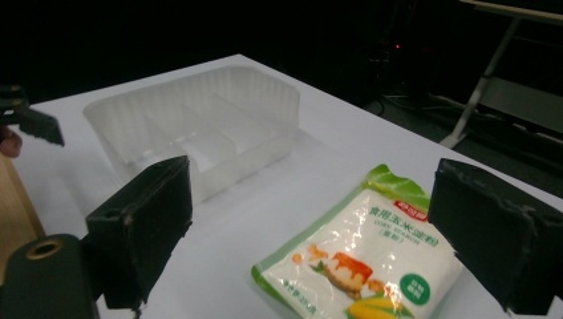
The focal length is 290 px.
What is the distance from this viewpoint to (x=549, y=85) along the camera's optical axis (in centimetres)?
142.3

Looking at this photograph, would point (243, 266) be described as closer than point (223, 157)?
Yes

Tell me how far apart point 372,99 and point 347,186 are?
1777mm

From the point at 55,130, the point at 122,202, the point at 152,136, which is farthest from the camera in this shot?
the point at 152,136

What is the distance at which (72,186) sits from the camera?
34.6cm

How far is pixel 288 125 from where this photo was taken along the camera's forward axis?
41.0cm

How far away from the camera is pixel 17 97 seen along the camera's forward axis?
0.25 m

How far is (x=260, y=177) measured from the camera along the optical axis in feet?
1.25

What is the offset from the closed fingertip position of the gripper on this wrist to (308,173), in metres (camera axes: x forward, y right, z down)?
(0.281, 0.030, 0.010)

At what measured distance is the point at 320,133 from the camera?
0.47 metres

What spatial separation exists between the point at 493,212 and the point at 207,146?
1.212 feet

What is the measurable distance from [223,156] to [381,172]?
0.674ft

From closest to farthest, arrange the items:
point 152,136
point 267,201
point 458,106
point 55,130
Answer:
1. point 55,130
2. point 267,201
3. point 152,136
4. point 458,106

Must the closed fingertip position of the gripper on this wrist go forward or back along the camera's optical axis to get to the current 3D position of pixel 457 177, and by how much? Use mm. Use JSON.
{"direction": "back", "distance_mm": 32}

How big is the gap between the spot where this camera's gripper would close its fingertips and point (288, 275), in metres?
0.18

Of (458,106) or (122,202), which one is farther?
(458,106)

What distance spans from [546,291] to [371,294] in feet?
0.63

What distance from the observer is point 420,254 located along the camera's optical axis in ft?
0.85

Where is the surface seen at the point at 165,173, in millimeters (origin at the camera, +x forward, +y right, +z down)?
(78, -31, 4)

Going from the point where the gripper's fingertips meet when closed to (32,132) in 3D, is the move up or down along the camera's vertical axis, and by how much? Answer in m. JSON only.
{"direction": "up", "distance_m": 0.032}

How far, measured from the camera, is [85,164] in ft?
1.25

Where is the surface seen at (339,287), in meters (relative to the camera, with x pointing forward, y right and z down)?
(0.257, 0.053, 0.114)

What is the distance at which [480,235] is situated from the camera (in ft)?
0.24

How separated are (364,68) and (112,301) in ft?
5.99

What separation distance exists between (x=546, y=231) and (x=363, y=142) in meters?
0.41

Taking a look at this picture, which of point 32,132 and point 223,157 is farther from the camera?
point 223,157

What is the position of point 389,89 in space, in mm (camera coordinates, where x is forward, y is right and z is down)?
(2121, 807, -520)
